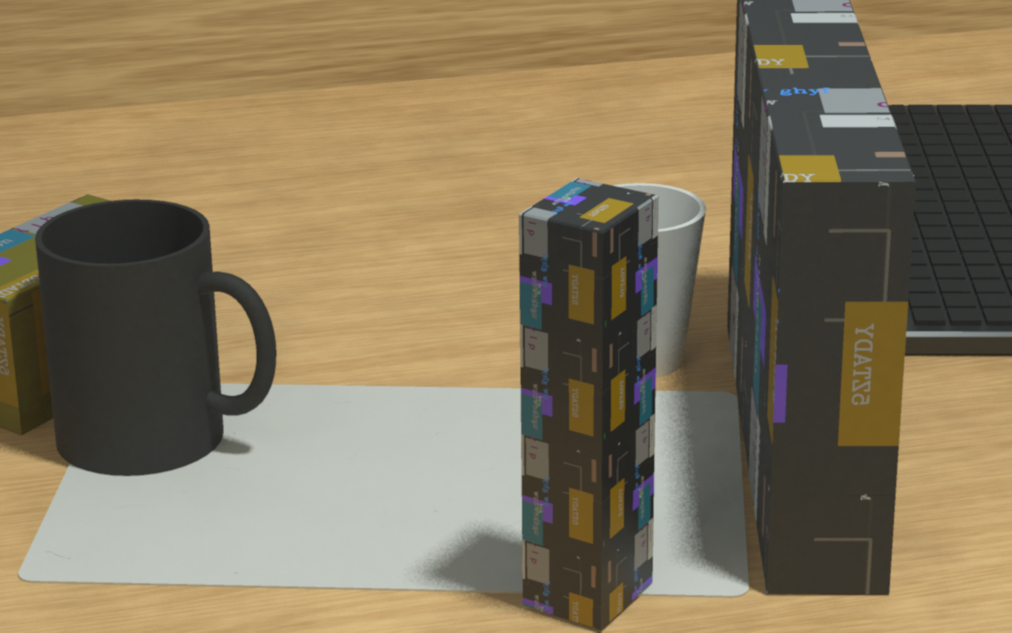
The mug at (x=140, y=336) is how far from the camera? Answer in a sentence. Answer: Relative to the camera, the mug at (x=140, y=336) sits at a depth of 1.132 m.
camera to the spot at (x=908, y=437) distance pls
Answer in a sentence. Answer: The camera is separated from the spot at (x=908, y=437) by 1.191 m.
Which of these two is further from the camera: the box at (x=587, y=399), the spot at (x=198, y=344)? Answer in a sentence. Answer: From the camera's viewpoint, the farther of the box at (x=587, y=399) and the spot at (x=198, y=344) is the spot at (x=198, y=344).
